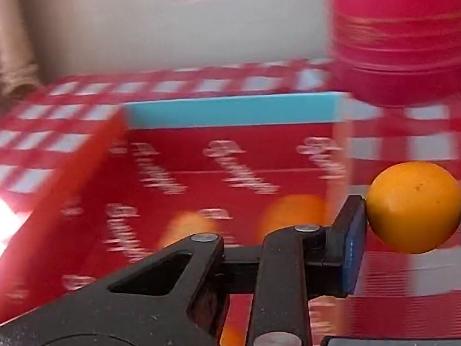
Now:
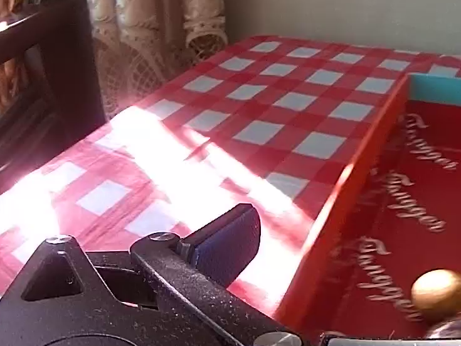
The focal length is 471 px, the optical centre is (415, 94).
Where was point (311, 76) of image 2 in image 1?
[90, 113]
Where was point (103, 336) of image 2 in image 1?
on the gripper
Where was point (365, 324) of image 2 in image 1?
out of view
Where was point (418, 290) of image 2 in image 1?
hidden
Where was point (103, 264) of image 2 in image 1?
on the gripper
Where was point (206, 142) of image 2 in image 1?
out of view
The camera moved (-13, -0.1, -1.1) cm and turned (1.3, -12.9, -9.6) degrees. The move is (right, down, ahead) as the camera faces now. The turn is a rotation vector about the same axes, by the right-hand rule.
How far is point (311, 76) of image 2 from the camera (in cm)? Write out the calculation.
In image 1: (90, 113)
Lens distortion: too large to triangulate
Depth ≈ 47.5 cm
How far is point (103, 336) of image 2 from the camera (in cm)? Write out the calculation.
In image 1: it moves with the camera, so can't triangulate
Depth ≈ 5.3 cm
